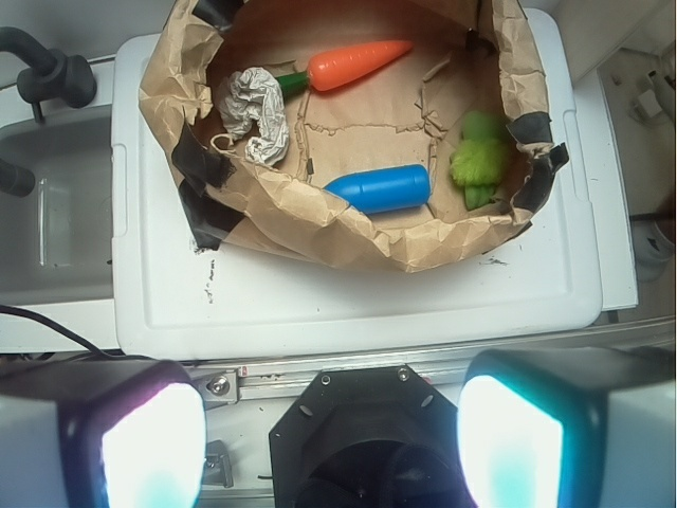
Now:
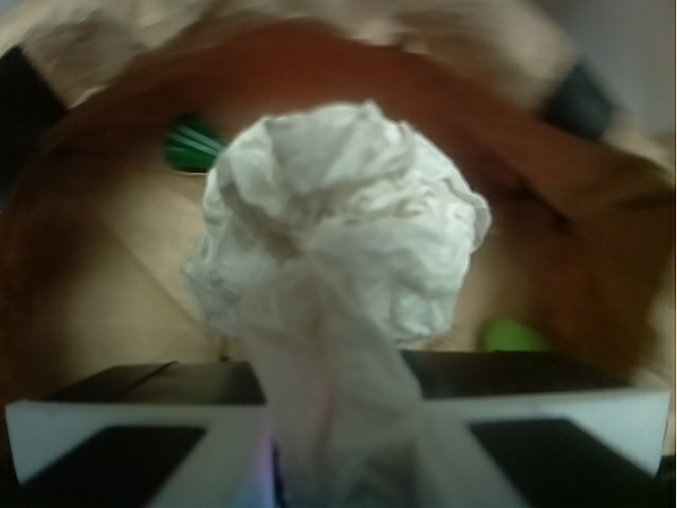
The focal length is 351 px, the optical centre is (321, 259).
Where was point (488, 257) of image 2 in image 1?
[457, 88]
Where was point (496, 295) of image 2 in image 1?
[467, 109]
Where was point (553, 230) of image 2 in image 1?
[491, 56]
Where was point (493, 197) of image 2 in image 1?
[453, 52]
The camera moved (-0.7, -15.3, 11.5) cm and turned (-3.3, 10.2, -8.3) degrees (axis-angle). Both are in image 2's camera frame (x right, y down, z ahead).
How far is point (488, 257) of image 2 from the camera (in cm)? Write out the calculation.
In image 1: (457, 88)
Lens distortion: small
Corrected for the turn = (457, 88) rotated by (3.3, -10.2, 8.3) degrees = (415, 90)
Disparity in y = 90 - 257 = -167 px
Pixels from centre = 90 - 259 = -169 px
Depth = (focal length × move down - pixels from centre × move ahead) / disparity = (351 × (-15.3) - (-169) × 11.5) / (-167) = (-5370.3 - (-1943.5)) / (-167) = -3426.8 / (-167) = 20.5 cm
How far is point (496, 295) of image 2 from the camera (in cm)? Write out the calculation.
In image 1: (467, 109)
Lens distortion: small
Corrected for the turn = (467, 109) rotated by (3.3, -10.2, 8.3) degrees = (421, 112)
Disparity in y = 112 - 295 = -183 px
Pixels from centre = 112 - 259 = -147 px
Depth = (focal length × move down - pixels from centre × move ahead) / disparity = (351 × (-15.3) - (-147) × 11.5) / (-183) = (-5370.3 - (-1690.5)) / (-183) = -3679.8 / (-183) = 20.1 cm
